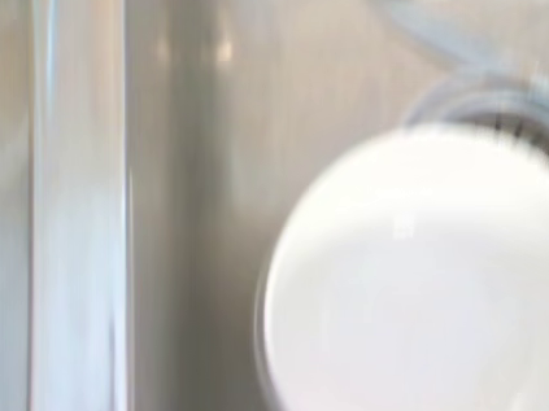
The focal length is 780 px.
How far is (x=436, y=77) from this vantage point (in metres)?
0.36

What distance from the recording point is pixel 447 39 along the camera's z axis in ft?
1.19

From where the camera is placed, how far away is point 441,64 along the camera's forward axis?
362 mm

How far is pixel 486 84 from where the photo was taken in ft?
1.19

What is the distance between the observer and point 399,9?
1.197ft
